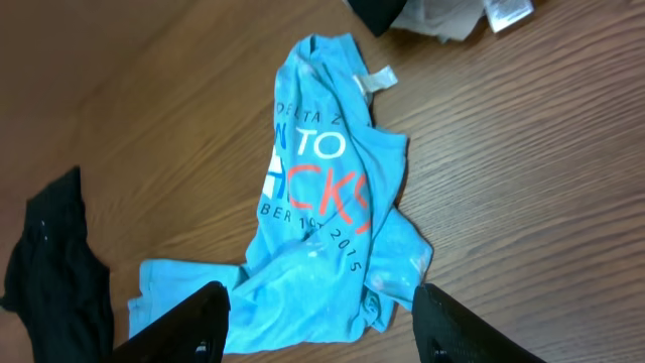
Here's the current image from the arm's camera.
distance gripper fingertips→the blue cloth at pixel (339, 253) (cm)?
28.0 centimetres
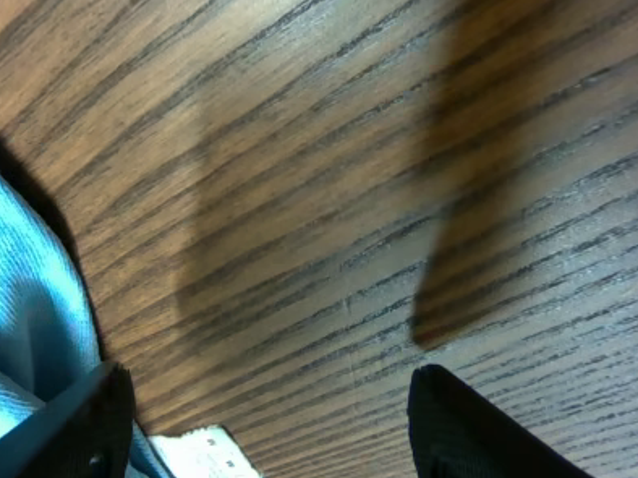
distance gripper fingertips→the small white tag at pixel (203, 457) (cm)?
5.5 centimetres
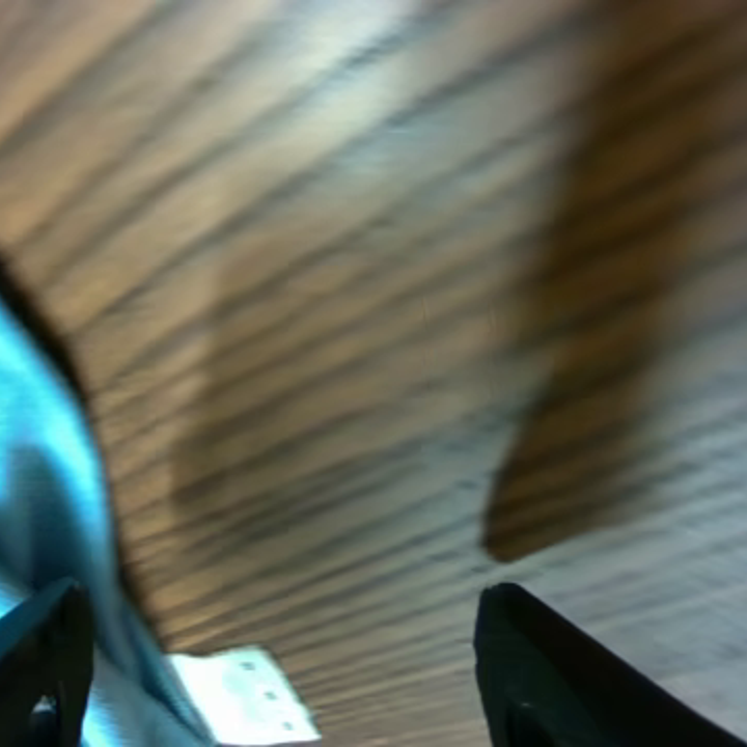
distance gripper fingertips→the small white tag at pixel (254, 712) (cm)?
5.6 centimetres
